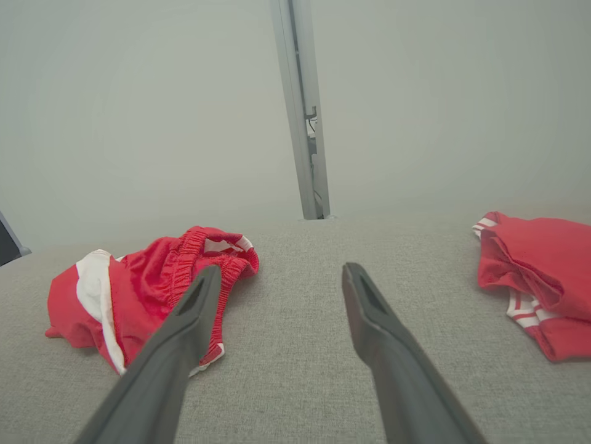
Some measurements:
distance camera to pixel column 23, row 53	69 centimetres
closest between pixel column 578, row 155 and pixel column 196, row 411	Pixel column 196, row 411
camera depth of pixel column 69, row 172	81 centimetres
